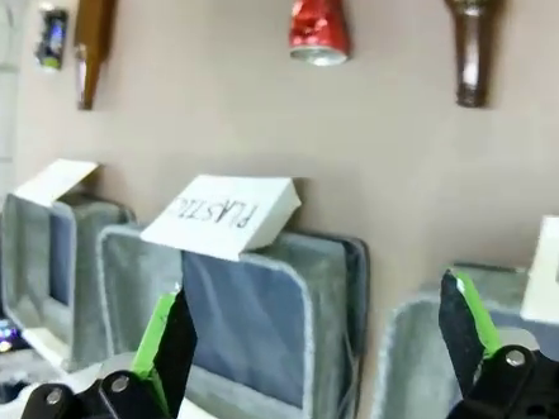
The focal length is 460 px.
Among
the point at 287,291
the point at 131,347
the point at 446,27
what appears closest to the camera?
the point at 446,27

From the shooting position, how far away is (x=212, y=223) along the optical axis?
415 mm

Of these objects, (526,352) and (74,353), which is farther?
(74,353)

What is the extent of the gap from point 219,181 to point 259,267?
98mm

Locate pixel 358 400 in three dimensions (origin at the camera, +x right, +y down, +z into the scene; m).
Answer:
(0.077, 0.192, 0.431)

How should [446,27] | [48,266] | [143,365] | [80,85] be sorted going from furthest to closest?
[48,266]
[80,85]
[446,27]
[143,365]

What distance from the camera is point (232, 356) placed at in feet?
1.678

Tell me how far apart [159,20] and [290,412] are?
501mm

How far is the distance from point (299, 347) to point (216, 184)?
18.8 cm

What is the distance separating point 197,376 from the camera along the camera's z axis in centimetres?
54.3

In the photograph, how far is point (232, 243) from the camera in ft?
1.257

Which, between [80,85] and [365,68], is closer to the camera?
[365,68]

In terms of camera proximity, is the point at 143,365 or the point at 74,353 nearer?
the point at 143,365

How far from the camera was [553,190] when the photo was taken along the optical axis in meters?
0.318

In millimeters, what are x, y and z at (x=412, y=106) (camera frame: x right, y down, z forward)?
(115, -88, 381)

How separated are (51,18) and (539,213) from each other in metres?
0.755

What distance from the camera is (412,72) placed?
0.377 meters

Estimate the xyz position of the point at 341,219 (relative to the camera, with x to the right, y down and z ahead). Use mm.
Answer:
(58, 10, 431)

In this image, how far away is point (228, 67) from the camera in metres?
0.494

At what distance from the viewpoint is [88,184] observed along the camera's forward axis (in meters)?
0.672

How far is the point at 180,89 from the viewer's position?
21.24 inches

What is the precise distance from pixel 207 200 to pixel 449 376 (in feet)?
0.908

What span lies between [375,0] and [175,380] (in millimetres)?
375
